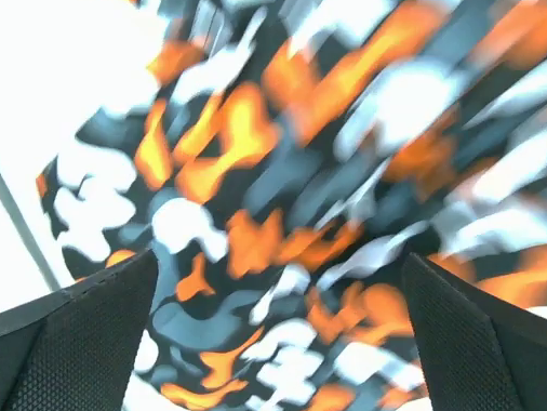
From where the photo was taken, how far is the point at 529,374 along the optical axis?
0.067 meters

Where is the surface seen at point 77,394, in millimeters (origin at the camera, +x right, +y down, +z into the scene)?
(-45, 43, 99)

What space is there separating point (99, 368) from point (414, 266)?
9.5 centimetres

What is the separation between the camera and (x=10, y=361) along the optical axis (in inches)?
3.01

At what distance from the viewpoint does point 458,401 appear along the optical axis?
0.097m

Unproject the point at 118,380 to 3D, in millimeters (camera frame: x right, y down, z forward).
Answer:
(-43, 49, 121)

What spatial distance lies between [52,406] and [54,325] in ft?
0.054

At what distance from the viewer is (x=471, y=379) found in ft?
0.293

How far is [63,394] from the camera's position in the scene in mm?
93

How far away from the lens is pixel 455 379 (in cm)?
9.8

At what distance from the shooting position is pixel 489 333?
8.1cm

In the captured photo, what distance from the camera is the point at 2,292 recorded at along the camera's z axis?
30.5 centimetres

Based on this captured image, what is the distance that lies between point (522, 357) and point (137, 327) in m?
0.109

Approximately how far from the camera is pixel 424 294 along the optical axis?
0.123 m

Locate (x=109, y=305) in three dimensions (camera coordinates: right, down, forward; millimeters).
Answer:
(-43, 27, 114)
